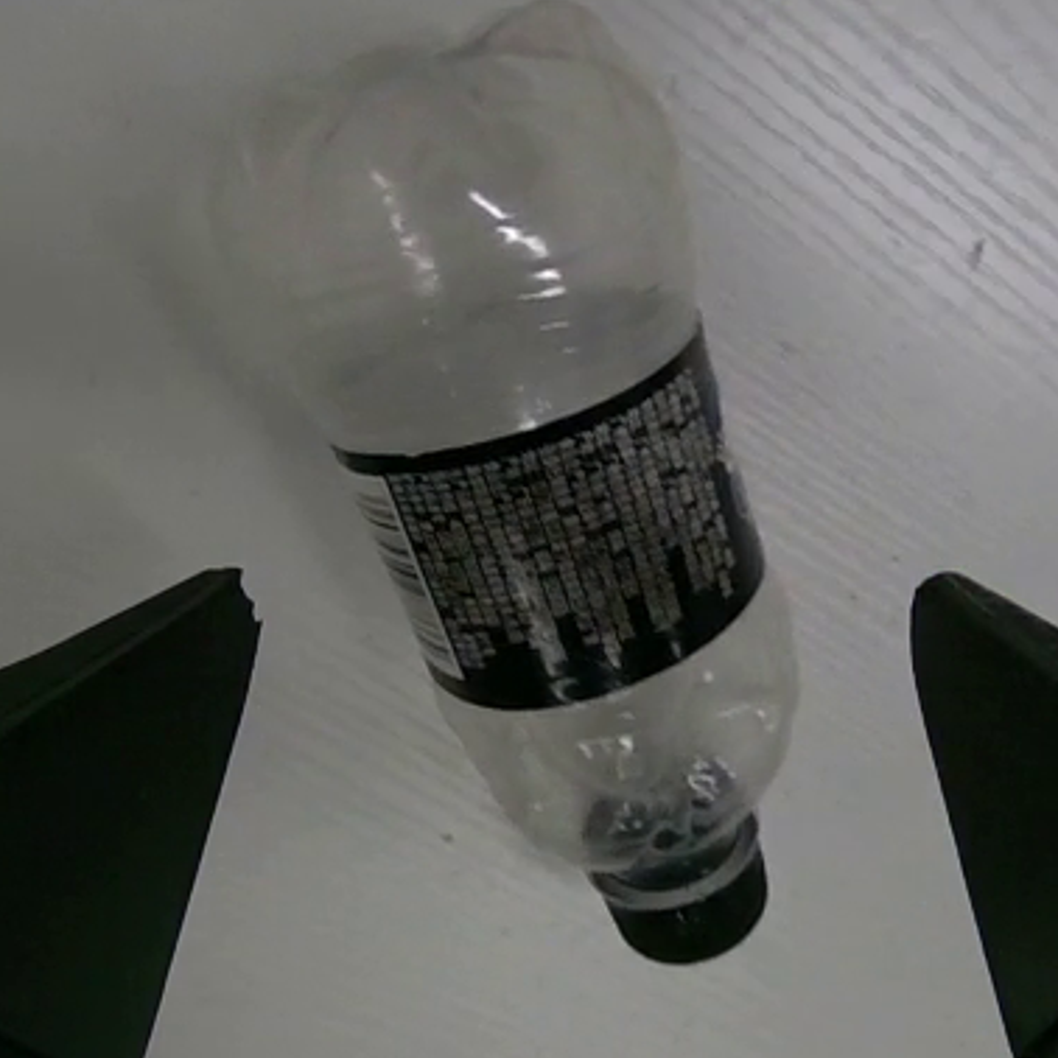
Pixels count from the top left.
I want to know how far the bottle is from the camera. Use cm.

13.3

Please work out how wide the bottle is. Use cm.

5.1

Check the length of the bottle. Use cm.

14.7

